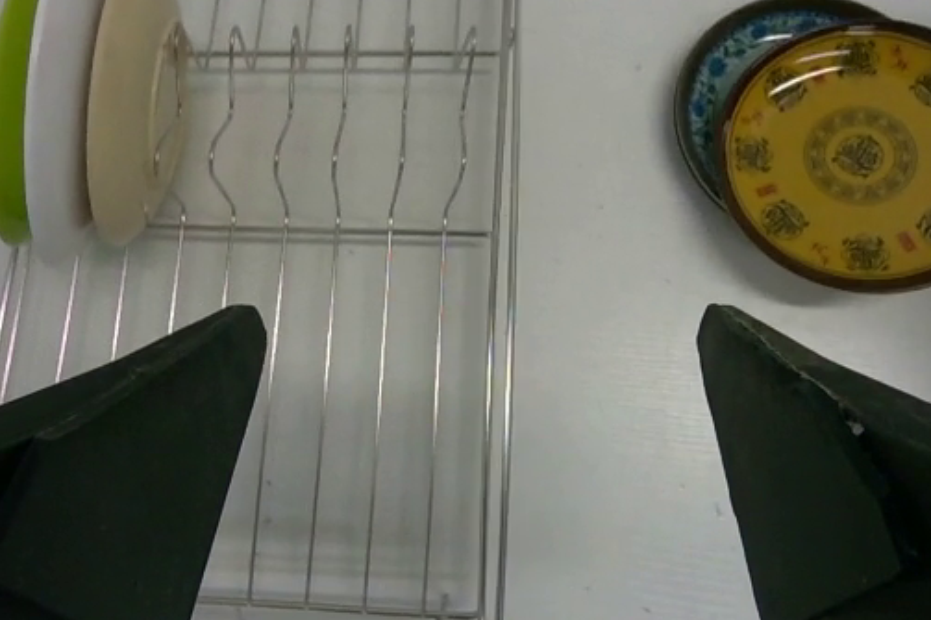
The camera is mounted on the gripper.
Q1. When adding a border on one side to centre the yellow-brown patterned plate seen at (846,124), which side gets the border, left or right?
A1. right

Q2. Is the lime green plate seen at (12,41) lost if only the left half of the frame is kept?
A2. no

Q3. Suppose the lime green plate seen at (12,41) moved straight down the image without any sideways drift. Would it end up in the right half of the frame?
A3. no

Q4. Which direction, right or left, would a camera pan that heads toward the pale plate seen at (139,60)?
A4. left

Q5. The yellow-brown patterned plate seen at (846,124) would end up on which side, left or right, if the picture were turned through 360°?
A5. right

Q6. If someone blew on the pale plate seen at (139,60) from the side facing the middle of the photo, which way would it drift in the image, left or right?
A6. left

